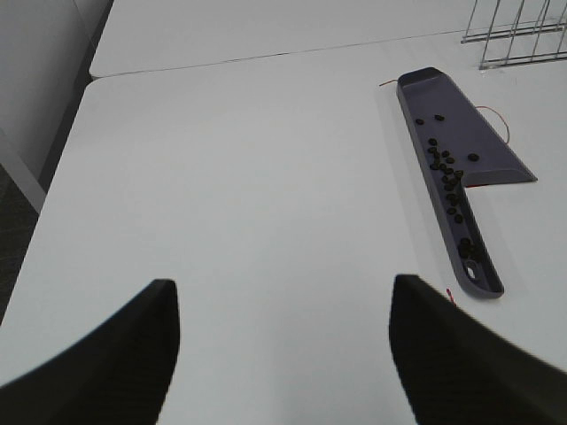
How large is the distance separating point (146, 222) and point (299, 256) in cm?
16.8

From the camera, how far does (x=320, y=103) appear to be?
574 mm

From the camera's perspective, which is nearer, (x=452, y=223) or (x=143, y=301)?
(x=143, y=301)

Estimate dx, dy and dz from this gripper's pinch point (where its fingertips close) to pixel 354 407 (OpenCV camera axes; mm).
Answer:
(54, 126, 203)

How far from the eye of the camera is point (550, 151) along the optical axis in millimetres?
491

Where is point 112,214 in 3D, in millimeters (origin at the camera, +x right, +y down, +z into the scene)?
(-183, 23, 472)

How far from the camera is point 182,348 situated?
36.6 cm

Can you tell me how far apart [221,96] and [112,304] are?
0.316 meters

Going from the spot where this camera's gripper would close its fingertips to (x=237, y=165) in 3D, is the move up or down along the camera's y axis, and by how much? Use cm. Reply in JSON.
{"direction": "up", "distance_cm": 6.4}

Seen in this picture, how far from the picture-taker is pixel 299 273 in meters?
0.406

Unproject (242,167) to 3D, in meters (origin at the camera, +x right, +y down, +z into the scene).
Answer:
(-0.046, -0.029, 0.505)

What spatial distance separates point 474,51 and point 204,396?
565mm

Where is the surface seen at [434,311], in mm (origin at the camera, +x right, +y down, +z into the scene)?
(33, 26, 95)

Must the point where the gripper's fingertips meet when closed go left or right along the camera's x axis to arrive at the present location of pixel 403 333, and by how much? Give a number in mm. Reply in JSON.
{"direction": "right", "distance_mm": 30}

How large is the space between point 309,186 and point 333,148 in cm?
6.7

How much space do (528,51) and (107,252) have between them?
60.5cm

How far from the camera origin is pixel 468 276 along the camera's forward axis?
38.6 centimetres

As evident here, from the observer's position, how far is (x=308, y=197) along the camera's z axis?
47.0 cm

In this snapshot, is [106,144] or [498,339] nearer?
[498,339]

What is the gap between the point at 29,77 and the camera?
0.671 metres

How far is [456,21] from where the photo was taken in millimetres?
683

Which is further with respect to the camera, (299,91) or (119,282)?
(299,91)

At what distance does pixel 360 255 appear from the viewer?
0.416 meters

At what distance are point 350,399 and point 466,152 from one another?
1.027 feet

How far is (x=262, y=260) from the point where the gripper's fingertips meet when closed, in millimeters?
300

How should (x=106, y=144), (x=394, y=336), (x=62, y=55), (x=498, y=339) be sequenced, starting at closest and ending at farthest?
(x=498, y=339)
(x=394, y=336)
(x=106, y=144)
(x=62, y=55)

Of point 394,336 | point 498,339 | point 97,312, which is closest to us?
point 498,339
